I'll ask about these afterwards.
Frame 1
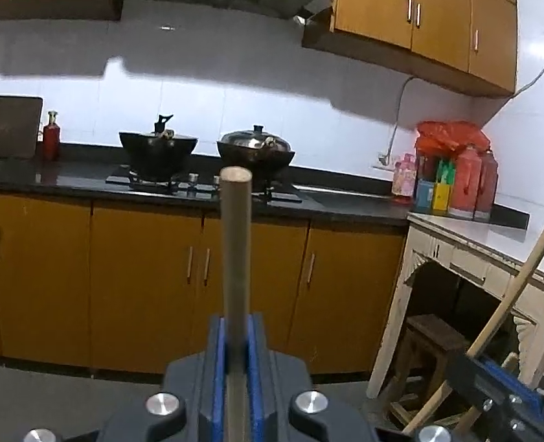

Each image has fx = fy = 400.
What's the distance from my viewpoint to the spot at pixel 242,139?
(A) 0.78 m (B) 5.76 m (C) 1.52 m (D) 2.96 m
(C)
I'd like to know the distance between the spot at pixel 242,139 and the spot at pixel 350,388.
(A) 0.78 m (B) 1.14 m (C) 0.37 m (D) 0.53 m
(B)
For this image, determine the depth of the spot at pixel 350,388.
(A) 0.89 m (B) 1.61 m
(B)
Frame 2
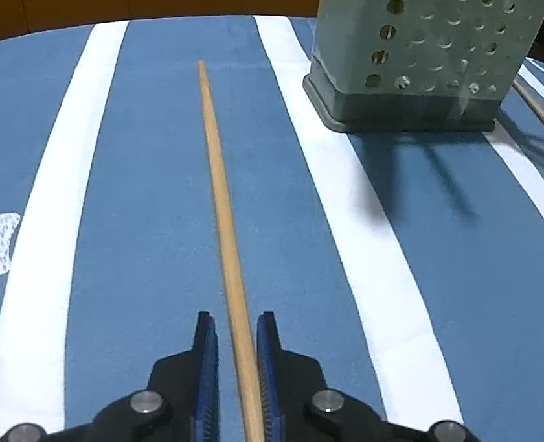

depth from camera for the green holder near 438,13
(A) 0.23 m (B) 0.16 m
(B)
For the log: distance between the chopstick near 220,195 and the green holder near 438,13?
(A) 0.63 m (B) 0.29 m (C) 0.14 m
(C)
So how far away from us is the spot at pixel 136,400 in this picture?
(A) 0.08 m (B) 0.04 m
(A)
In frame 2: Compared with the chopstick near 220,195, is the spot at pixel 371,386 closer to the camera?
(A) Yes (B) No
(A)
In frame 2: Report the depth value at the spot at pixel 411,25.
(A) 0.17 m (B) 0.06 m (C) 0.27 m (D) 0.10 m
(A)
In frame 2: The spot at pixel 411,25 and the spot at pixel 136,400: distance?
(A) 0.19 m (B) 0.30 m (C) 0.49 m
(A)
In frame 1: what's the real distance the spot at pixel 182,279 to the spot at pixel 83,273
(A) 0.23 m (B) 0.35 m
(B)
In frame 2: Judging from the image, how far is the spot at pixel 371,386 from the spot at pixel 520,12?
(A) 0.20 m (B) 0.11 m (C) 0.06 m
(A)
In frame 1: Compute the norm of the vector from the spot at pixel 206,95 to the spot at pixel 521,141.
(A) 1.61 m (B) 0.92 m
(A)
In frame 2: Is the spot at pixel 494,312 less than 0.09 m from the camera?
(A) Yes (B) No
(B)
